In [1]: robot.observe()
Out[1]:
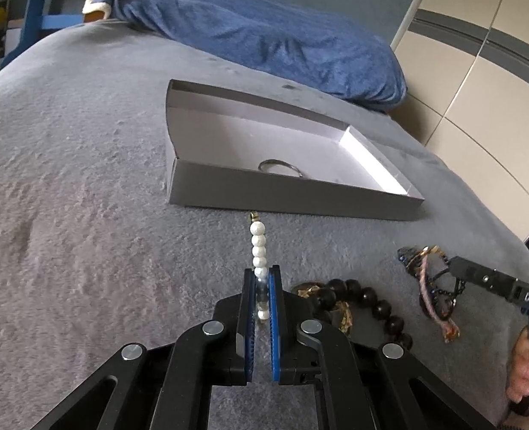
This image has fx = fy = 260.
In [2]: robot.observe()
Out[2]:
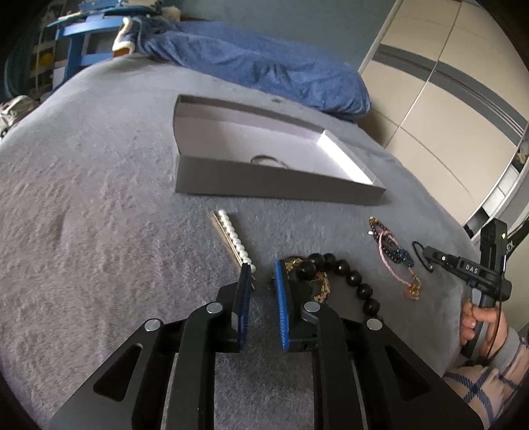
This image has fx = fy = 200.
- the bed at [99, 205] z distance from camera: 11.4 cm
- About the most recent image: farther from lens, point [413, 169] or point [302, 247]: point [413, 169]
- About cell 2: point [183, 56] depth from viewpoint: 63.8 cm
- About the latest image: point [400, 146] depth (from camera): 125.3 cm
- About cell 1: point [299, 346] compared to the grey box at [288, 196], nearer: point [299, 346]
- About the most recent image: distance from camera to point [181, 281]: 10.8 cm
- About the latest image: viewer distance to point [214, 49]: 68.4 cm
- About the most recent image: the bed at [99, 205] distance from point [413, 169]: 163.2 cm
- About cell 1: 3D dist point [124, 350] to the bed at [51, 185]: 14.1 cm
